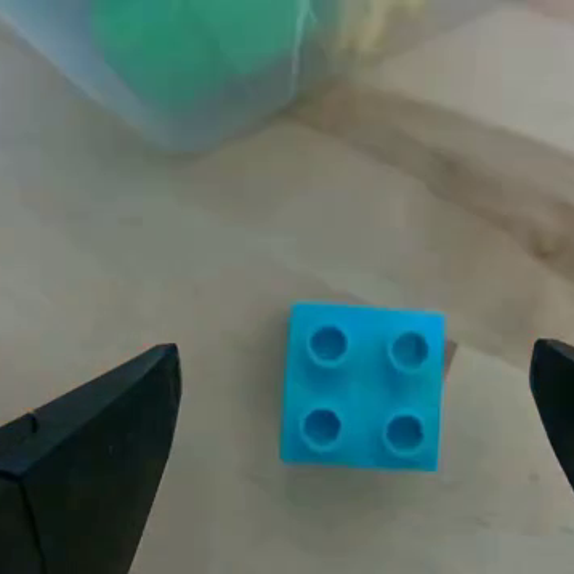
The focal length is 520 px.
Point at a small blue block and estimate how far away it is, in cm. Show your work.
Position in the image: (363, 387)
Edge pixels: (358, 467), (369, 309)
Size in the image = sqrt((369 - 358)**2 + (467 - 309)**2) = 158 px
Physical size ~ 3.2 cm
Distance = focal length * physical size / size in the image = 520 * 3.2 / 158 = 10.5 cm
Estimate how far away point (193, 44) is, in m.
0.103
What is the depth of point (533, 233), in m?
0.132
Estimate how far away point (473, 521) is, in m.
0.123
